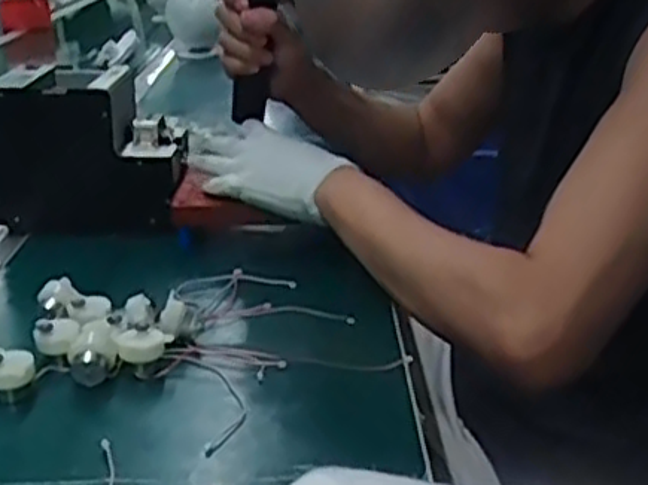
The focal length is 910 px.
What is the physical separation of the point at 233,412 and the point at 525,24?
50.5 cm

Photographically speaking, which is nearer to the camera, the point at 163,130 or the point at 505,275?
the point at 505,275

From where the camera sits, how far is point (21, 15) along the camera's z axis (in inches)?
80.64

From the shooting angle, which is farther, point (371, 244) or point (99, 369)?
point (371, 244)

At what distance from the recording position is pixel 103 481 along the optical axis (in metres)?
0.507

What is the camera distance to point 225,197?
0.818m

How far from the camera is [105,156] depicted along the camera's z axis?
851 millimetres

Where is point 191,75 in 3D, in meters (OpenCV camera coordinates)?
(-0.250, -0.316, 1.709)

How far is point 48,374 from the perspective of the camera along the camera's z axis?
62.4cm

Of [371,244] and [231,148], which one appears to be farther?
[231,148]

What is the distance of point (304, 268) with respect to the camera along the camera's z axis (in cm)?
75.4

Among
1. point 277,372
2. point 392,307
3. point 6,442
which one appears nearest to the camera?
point 6,442

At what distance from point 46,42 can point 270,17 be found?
1.487 metres

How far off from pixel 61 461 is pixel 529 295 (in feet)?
1.005

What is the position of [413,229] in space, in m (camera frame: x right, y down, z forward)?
(0.068, -0.010, 0.694)

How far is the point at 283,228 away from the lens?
0.781 m

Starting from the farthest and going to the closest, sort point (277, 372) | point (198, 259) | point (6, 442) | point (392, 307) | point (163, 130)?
point (163, 130) > point (198, 259) > point (392, 307) > point (277, 372) > point (6, 442)

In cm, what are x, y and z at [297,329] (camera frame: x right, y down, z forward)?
(-2.1, 6.7, 69.8)

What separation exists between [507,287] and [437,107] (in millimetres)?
441

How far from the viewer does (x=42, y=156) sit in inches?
33.59

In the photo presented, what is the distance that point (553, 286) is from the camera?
1.925 ft

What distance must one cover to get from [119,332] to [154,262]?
0.206 m

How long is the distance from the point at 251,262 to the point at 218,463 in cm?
28.5
